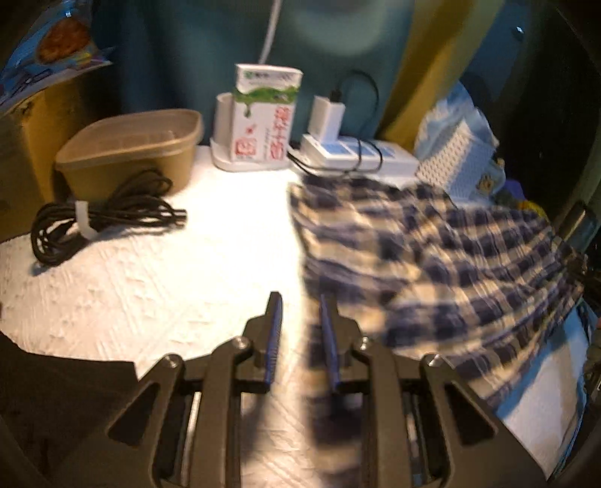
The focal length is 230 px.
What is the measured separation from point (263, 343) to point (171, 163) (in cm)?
17.1

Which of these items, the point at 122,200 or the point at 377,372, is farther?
the point at 122,200

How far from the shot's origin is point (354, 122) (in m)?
0.293

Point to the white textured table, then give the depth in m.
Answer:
(169,270), 0.144 m

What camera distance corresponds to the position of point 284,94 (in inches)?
7.71

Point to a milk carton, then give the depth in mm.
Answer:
(263,116), 208 mm

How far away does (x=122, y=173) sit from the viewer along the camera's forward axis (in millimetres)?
149

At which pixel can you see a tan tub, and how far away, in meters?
(132, 146), 0.149 meters

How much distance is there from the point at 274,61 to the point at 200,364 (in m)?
0.297

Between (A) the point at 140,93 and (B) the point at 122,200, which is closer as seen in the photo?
(B) the point at 122,200

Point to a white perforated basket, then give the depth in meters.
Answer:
[454,164], 0.264 meters

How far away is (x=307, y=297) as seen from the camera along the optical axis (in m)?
0.155

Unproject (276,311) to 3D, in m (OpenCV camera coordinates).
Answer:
(-0.010, 0.030, 0.102)

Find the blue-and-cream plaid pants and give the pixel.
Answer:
(432, 255)

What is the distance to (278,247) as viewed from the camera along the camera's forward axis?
0.593 feet

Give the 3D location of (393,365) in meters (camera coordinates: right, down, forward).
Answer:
(0.029, 0.037, 0.060)

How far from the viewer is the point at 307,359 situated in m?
0.125

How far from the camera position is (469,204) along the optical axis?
319 mm

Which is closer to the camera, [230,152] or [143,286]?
[143,286]

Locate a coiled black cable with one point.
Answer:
(101, 221)

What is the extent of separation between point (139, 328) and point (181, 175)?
143 mm

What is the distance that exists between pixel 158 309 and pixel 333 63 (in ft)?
1.000

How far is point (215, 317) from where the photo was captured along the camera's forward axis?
131 mm
